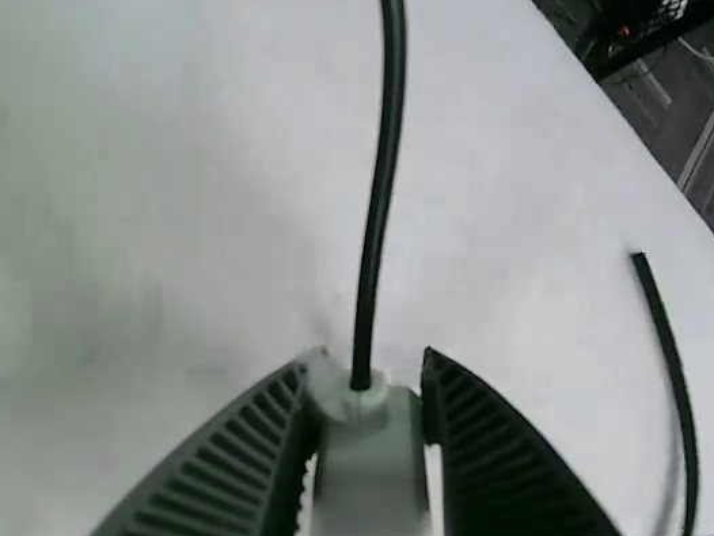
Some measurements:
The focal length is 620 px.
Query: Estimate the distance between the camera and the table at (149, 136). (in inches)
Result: 5.9
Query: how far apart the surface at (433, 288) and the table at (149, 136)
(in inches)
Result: 3.4
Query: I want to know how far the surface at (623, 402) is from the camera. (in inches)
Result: 8.3
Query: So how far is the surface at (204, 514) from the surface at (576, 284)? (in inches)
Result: 5.9
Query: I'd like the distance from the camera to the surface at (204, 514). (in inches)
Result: 3.5
